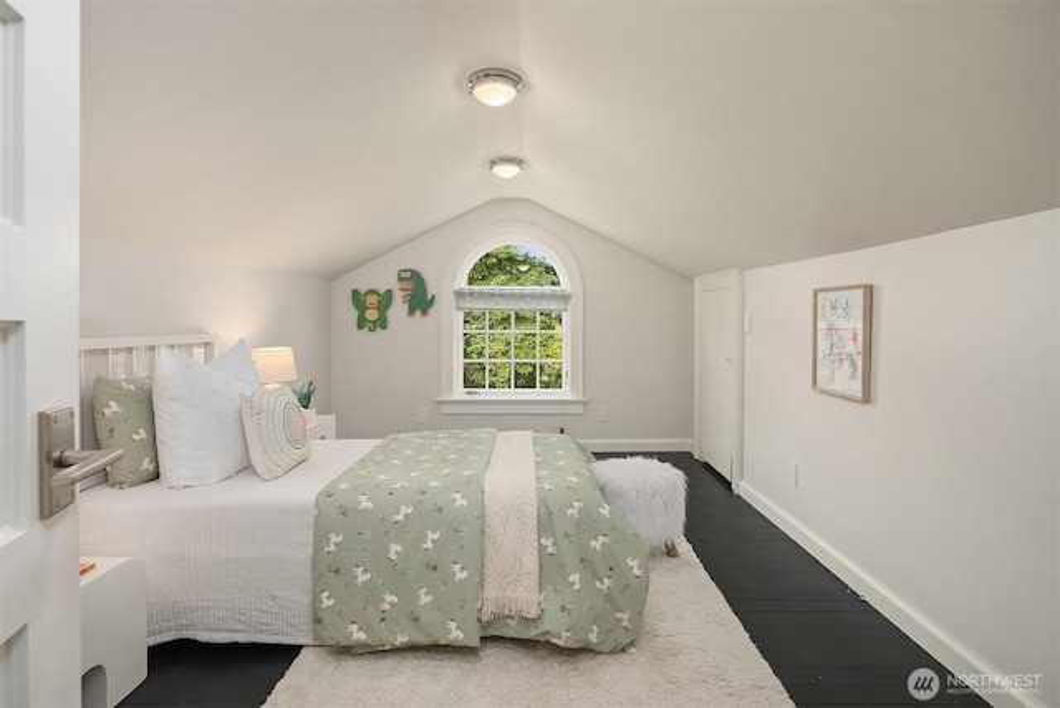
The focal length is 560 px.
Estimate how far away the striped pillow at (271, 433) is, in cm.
229.7
